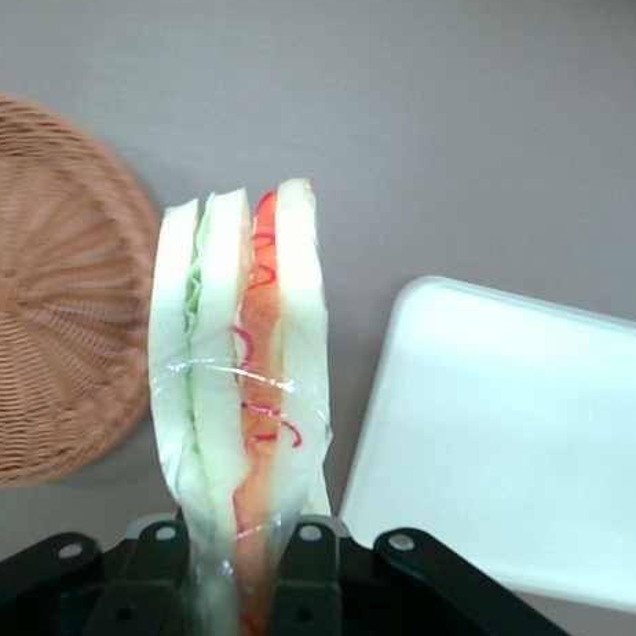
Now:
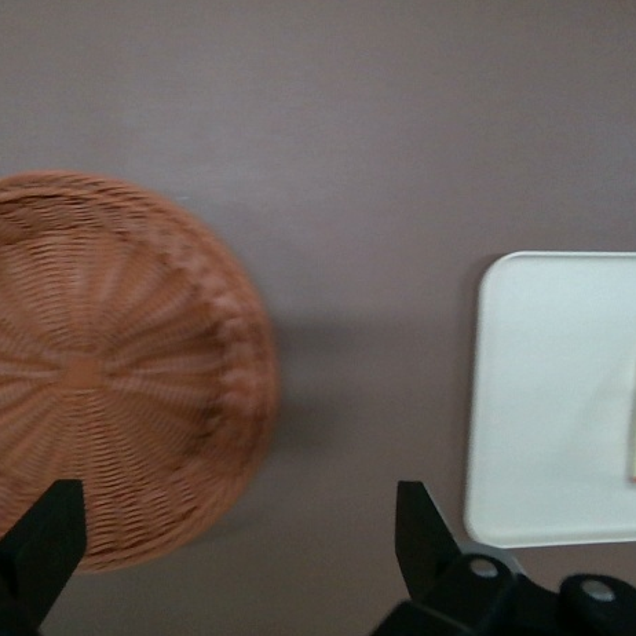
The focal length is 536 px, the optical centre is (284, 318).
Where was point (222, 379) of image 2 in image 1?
[130, 333]
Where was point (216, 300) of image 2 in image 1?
[139, 256]
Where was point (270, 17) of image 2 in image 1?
[251, 0]
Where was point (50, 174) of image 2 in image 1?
out of view
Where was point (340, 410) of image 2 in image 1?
hidden
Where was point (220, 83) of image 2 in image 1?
[190, 52]
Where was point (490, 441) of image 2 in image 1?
[378, 453]
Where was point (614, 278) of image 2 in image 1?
[529, 326]
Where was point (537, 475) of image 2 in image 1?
[416, 497]
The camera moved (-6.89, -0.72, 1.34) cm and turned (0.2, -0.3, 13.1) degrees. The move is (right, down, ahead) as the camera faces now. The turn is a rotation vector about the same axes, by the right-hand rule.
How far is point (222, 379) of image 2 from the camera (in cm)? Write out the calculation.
In image 1: (130, 333)
Lens distortion: small
With the camera's turn undone = (130, 333) rotated by (-0.2, 0.3, -13.1) degrees = (141, 369)
Shift in x = 141 − 222 = -81 px
Pixels from centre = 141 − 284 = -143 px
Depth = (focal length × move right − pixels from centre × move ahead) ÷ shift = (536 × (-6.89) − (-143) × 1.34) ÷ (-81) = (-3693.04 − (-191.62)) ÷ (-81) = -3501.42 ÷ (-81) = 43.2 cm
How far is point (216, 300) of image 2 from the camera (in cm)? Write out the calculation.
In image 1: (139, 256)
Lens distortion: small
With the camera's turn undone = (139, 256) rotated by (-0.2, 0.3, -13.1) degrees = (132, 292)
Shift in x = 132 − 216 = -84 px
Pixels from centre = 132 − 284 = -152 px
Depth = (focal length × move right − pixels from centre × move ahead) ÷ shift = (536 × (-6.89) − (-152) × 1.34) ÷ (-84) = (-3693.04 − (-203.68)) ÷ (-84) = -3489.36 ÷ (-84) = 41.5 cm
